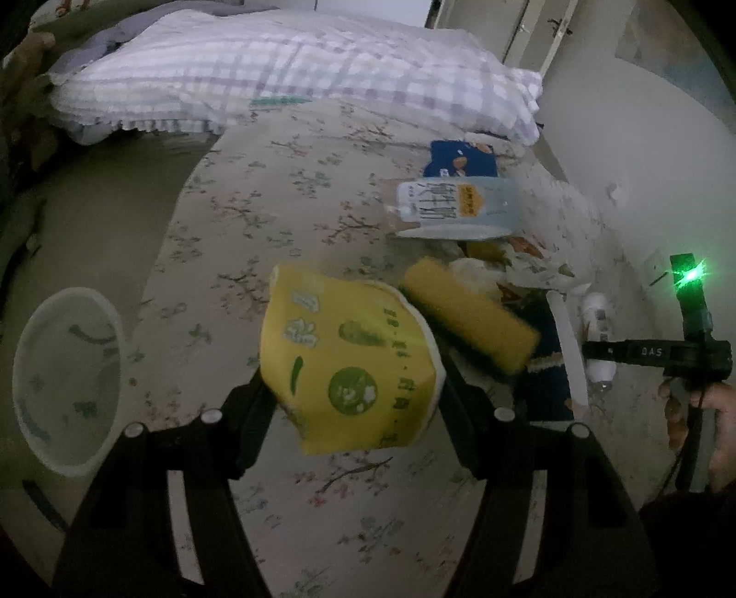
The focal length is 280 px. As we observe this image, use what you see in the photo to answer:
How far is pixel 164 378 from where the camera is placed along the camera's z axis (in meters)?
0.160

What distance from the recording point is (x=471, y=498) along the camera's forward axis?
14.8 cm

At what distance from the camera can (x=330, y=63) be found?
0.332 meters

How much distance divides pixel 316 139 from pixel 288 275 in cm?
28.6

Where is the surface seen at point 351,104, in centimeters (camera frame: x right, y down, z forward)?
(-0.8, -24.5, 31.6)

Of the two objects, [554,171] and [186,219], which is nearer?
[186,219]

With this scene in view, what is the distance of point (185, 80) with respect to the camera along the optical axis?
0.357m

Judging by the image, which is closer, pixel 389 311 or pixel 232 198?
pixel 389 311

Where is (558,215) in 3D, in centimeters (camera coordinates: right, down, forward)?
(32.6, -12.2, 36.3)

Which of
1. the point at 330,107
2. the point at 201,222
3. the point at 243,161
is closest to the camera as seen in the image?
the point at 201,222

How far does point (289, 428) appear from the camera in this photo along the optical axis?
0.160 m

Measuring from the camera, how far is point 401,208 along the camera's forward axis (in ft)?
0.712

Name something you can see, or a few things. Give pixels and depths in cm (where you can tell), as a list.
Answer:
- pale blue milk pouch (460, 207): 21.4 cm
- yellow snack bag (349, 363): 9.1 cm
- bottle (598, 317)
- white bin (64, 376)
- checked quilt (285, 74): 34.5 cm
- white wall (644, 152)

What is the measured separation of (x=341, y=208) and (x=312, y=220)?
33 millimetres

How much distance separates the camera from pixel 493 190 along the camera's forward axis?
20.8cm

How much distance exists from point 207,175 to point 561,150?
1.817 meters

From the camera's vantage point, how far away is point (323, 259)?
23.0cm

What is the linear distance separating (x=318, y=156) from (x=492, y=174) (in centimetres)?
19.5
